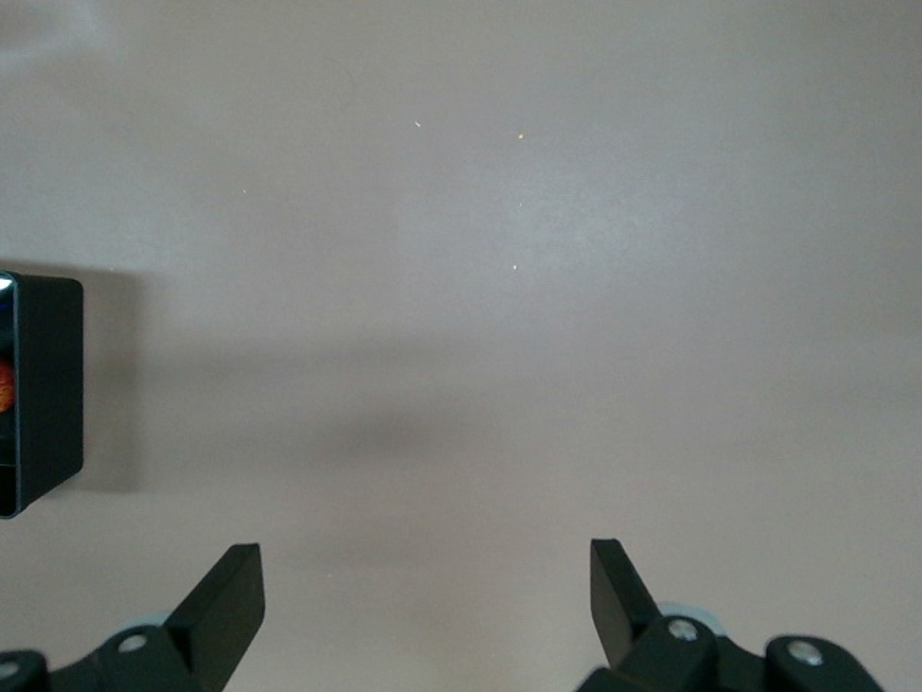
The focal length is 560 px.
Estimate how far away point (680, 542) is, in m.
0.63
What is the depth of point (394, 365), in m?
0.61
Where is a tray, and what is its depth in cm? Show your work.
Position in the image: (42, 391)
Edges: (41, 277), (41, 496)
Apparent size = 496 - 277 = 219 px
Actual size ~ 22.2 cm
Distance from the camera = focal length * actual size / apparent size = 560 * 22.2 / 219 = 56.8 cm
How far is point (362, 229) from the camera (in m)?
0.60
